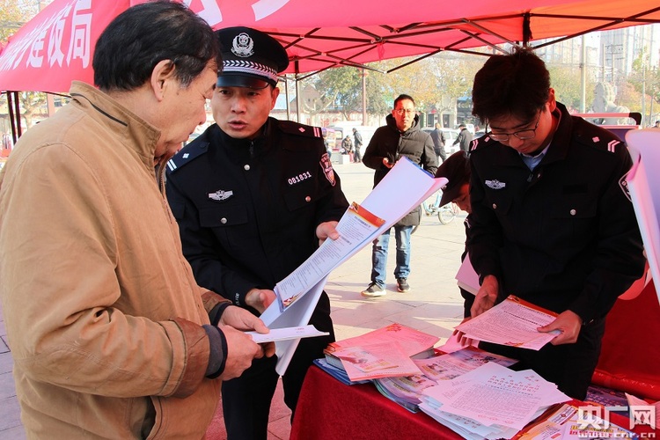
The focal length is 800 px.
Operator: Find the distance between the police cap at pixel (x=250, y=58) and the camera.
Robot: 2.50 m.
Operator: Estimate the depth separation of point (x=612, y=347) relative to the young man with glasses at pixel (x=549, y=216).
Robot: 0.91 m.
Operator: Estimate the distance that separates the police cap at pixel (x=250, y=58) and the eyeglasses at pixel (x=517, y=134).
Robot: 0.85 m.
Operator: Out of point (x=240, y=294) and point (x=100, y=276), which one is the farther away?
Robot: Point (x=240, y=294).
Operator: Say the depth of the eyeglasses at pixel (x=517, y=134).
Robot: 2.40 m.
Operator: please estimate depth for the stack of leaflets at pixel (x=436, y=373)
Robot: 2.19 m.
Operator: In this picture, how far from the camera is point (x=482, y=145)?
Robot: 2.67 m.
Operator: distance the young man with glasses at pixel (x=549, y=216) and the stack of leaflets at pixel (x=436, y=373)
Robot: 0.62 m.
